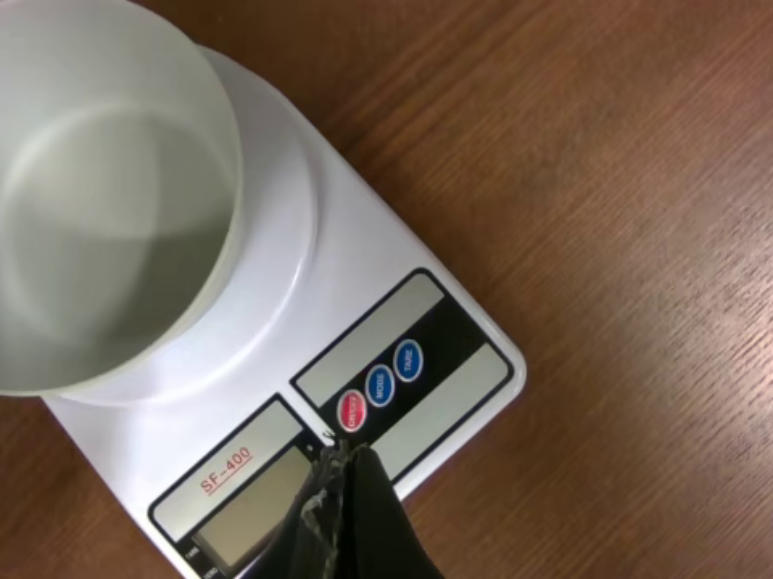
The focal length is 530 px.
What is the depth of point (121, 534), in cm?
21.8
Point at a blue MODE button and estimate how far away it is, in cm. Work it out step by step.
Position in the image: (409, 361)
Endpoints: (408, 340), (408, 381)
Size in the image = 381 - 340 = 41 px
Actual size ≈ 1.6 cm
Distance = focal length · actual size / size in the image = 530 · 1.6 / 41 = 20.7 cm
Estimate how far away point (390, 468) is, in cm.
19.9
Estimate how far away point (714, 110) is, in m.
0.222
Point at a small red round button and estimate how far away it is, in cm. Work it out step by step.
Position in the image: (351, 410)
Endpoints: (351, 390), (351, 431)
Size in the image = 431 - 390 = 41 px
Actual size ≈ 1.6 cm
Distance = focal length · actual size / size in the image = 530 · 1.6 / 41 = 20.7 cm
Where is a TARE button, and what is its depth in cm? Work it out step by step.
Position in the image: (380, 388)
Endpoints: (380, 364), (380, 406)
Size in the image = 406 - 364 = 42 px
Actual size ≈ 1.6 cm
Distance = focal length · actual size / size in the image = 530 · 1.6 / 42 = 20.2 cm
